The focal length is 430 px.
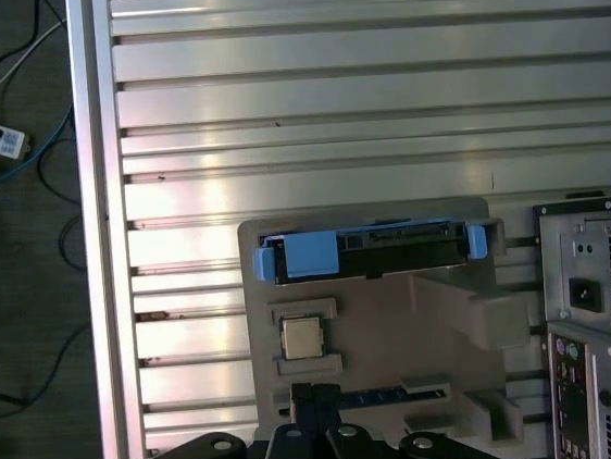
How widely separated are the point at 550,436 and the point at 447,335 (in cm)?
13.4

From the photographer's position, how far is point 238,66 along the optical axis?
1.220 feet

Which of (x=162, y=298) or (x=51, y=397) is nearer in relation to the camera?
(x=162, y=298)

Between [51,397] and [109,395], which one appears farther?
[51,397]

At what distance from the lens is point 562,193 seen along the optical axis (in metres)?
0.392

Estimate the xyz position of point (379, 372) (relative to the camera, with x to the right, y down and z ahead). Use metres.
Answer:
(0.064, 0.123, 0.370)

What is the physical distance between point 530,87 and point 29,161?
48.55 inches

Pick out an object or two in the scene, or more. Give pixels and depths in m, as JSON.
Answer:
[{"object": "small square processor chip", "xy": [301, 337], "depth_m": 0.352}, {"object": "disk", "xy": [375, 253], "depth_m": 0.221}]

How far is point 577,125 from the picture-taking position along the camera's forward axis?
0.396 metres

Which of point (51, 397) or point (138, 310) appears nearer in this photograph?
point (138, 310)

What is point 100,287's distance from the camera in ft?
1.181

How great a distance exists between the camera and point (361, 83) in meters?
0.379

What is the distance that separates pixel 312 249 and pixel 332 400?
0.281ft

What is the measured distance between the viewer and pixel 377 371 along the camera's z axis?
14.55 inches

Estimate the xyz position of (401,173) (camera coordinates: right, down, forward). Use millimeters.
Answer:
(83, -49, 381)

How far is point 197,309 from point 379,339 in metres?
0.159

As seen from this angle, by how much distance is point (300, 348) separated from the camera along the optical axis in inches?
13.88

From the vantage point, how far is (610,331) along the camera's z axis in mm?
326
